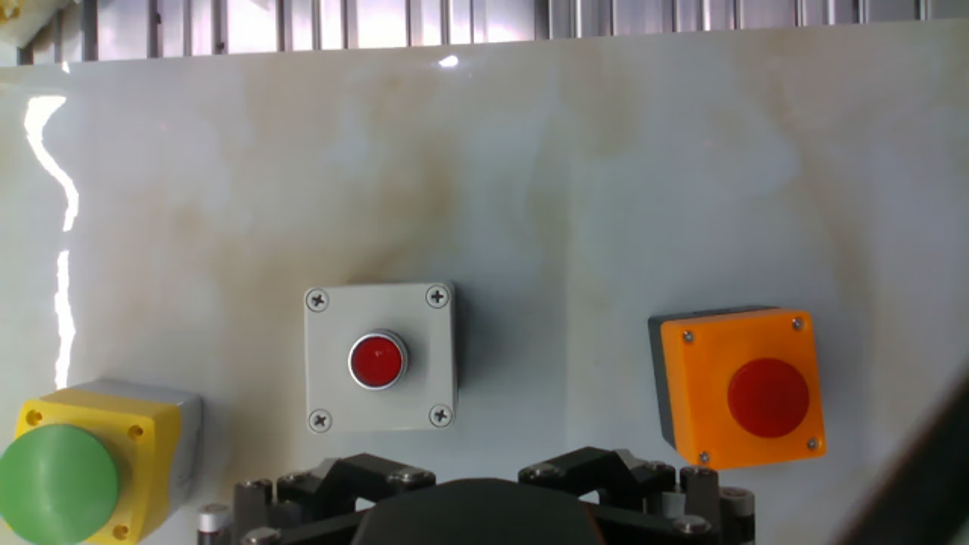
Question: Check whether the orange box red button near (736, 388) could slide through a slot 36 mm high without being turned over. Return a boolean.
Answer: False

